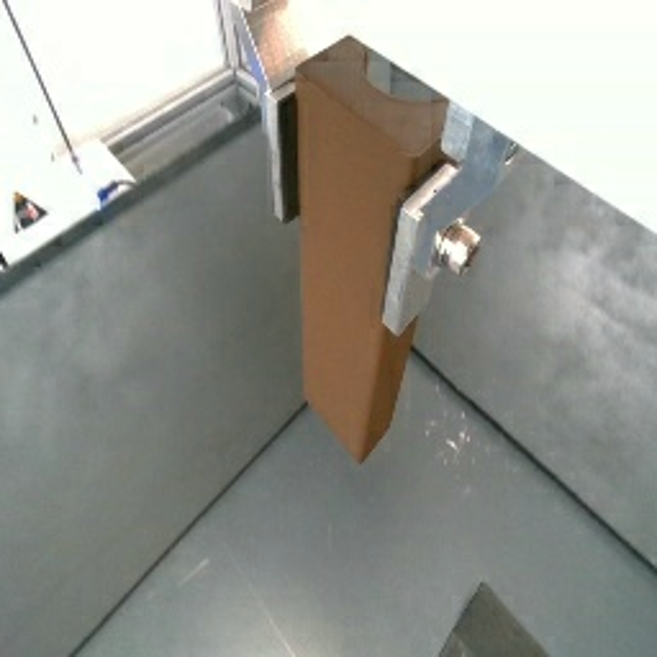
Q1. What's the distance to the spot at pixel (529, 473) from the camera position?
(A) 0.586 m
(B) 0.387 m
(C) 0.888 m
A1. B

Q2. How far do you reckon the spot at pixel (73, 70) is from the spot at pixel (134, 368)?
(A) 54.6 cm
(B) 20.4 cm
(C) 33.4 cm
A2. A

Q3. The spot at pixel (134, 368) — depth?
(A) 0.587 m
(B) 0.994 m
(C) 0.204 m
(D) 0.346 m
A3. D

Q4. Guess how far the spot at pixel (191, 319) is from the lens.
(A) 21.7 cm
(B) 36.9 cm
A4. B

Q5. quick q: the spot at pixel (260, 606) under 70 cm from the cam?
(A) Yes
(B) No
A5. A

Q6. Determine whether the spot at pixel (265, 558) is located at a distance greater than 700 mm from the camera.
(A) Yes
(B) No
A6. B

